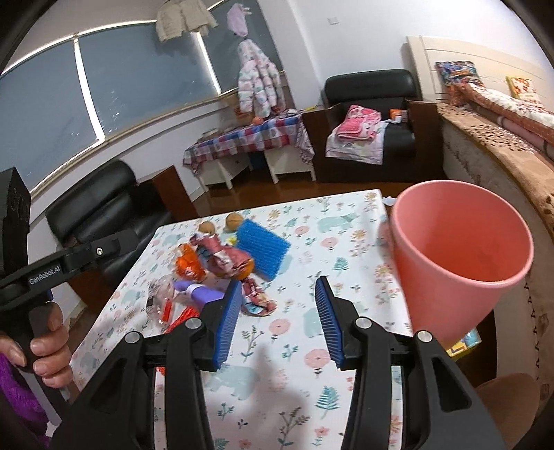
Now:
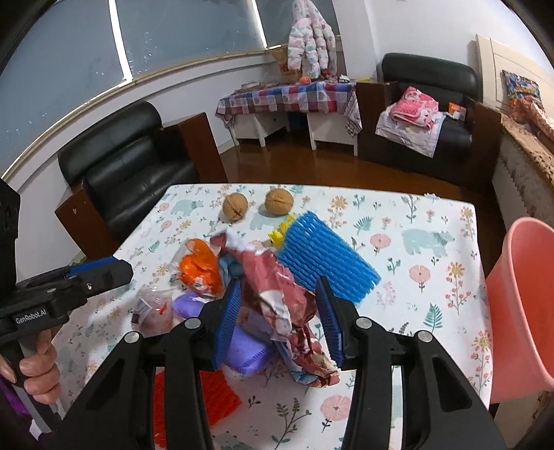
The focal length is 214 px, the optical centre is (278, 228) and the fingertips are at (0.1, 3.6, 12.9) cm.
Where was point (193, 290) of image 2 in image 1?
[185, 278]
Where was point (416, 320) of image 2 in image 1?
[327, 269]
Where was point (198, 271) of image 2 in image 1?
[187, 263]
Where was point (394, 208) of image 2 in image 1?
[312, 208]
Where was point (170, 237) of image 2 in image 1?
[165, 260]
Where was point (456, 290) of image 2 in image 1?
[359, 246]
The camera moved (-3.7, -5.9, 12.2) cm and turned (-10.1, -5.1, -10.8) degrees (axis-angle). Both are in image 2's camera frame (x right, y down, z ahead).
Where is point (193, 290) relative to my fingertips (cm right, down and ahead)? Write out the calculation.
In image 1: (185, 278)
Lens distortion: small
Corrected for the turn = (185, 278) rotated by (10.1, 5.1, 10.8) degrees = (204, 223)
Disparity in y = 223 − 290 = -67 px
Pixels from centre = 223 − 228 = -5 px
Depth = (focal length × move down − pixels from centre × move ahead) / disparity = (214 × (-5.9) − (-5) × 12.2) / (-67) = (-1262.6 − (-61)) / (-67) = -1201.6 / (-67) = 17.9 cm
Right of the camera ≈ -7.8 cm
Down from the camera ≈ 5.7 cm
Offset = (right, down, depth) − fingertips = (-7.8, 5.7, 17.9) − (0.1, 3.6, 12.9) = (-7.9, 2.1, 5.0) cm
Would the fingertips close on that exact spot? no
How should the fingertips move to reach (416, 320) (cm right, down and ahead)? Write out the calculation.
In image 1: (327, 269)
Lens distortion: too large to triangulate
Depth by eye ≈ 14.0 cm
Right of the camera ≈ 11.6 cm
Down from the camera ≈ 7.7 cm
Offset = (right, down, depth) − fingertips = (11.6, 7.7, 14.0) − (0.1, 3.6, 12.9) = (11.5, 4.1, 1.1) cm
Would the fingertips close on that exact spot? no
